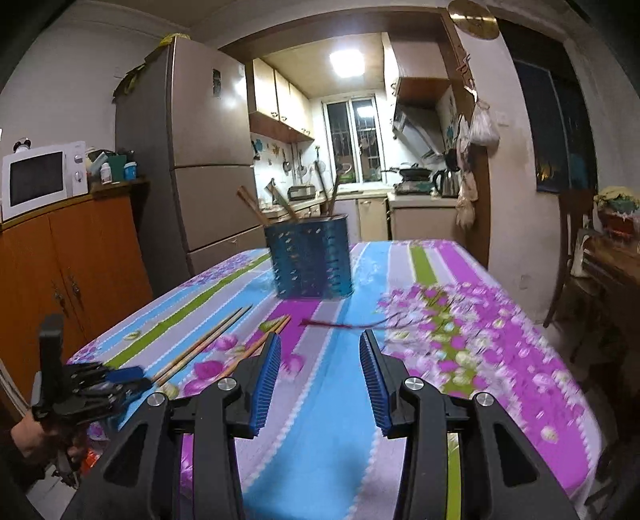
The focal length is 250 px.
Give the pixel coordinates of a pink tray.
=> I'd need a view that shows the pink tray, and this one doesn't.
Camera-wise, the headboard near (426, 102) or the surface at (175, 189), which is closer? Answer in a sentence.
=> I can't spot any headboard.
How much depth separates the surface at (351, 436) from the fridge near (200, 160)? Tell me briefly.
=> Something like 28.1 inches.
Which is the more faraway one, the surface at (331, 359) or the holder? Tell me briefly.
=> The holder, I'd say.
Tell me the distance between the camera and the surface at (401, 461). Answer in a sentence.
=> It's about 5.3 inches away.
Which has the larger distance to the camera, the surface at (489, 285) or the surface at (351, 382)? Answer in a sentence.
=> The surface at (489, 285) lies farther out.
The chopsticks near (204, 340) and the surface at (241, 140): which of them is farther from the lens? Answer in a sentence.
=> I'd go with the surface at (241, 140).
